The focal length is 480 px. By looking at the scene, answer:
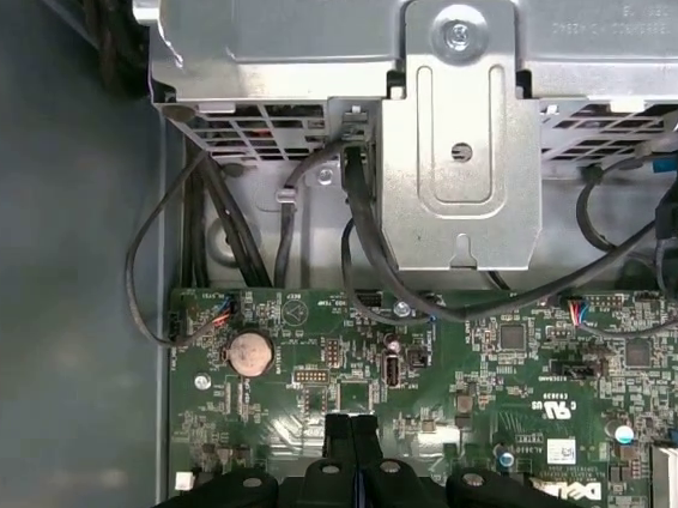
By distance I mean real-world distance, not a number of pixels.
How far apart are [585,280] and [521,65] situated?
10.9cm

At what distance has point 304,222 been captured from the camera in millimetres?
241

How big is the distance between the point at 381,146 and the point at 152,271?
0.405 ft

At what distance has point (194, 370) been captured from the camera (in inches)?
8.84

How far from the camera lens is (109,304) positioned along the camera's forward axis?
0.569 ft

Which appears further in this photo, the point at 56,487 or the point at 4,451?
the point at 56,487

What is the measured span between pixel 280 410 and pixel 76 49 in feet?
0.553

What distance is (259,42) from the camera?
0.481 feet

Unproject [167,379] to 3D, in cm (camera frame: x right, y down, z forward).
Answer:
(-8.2, 6.0, 22.5)

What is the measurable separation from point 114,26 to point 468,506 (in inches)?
6.29

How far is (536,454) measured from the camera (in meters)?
0.222

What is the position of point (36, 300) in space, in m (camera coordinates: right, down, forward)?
(-0.086, 0.013, 0.131)

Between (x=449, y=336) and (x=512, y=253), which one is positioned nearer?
(x=512, y=253)

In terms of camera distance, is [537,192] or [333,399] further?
[333,399]

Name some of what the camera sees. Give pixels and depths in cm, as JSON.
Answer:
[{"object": "coin battery", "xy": [249, 351], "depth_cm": 21.8}, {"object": "grey metal drive cage", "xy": [458, 139], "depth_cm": 14.5}]

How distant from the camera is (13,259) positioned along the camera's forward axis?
0.122 metres

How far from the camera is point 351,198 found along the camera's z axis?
16.0 centimetres

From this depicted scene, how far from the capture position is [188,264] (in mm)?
238
